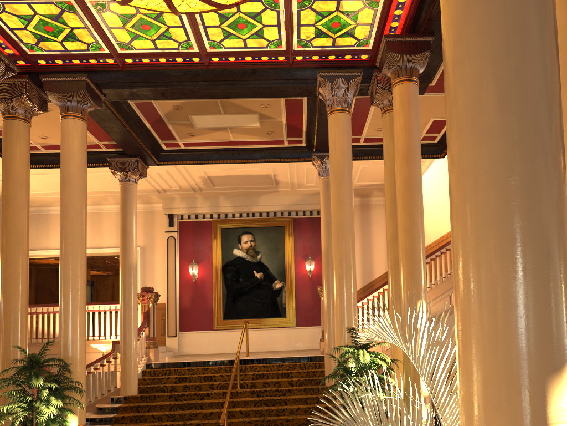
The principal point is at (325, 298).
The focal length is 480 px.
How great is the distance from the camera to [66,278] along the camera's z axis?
22.4 feet

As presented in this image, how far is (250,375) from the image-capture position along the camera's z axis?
10.5 m

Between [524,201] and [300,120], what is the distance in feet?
28.4

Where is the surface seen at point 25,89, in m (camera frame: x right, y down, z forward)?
(-4.25, -2.98, 6.86)

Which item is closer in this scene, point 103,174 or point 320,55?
point 320,55

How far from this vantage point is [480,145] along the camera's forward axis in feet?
4.70

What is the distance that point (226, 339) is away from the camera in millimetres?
14869

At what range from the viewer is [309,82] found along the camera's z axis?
24.4 ft

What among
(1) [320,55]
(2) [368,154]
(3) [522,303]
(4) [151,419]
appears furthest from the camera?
(2) [368,154]

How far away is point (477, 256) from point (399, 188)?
5.14 metres

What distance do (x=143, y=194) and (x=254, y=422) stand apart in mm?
8542

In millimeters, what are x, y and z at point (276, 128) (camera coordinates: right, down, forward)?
(-952, -3431, 9703)

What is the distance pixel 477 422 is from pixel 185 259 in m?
14.5

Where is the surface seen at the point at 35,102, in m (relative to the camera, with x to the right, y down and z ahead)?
(-4.25, -2.87, 7.07)

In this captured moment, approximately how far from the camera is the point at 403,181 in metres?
6.31

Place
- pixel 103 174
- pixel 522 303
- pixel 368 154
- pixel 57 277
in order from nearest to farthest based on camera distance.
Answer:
pixel 522 303
pixel 368 154
pixel 103 174
pixel 57 277

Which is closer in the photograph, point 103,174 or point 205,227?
point 103,174

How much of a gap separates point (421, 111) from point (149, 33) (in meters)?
5.04

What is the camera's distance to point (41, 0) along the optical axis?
569 centimetres

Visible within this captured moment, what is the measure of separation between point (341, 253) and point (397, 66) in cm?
259

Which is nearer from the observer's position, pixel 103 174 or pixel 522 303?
pixel 522 303

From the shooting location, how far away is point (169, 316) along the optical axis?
48.4 feet

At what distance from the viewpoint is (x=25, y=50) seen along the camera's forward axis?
673cm
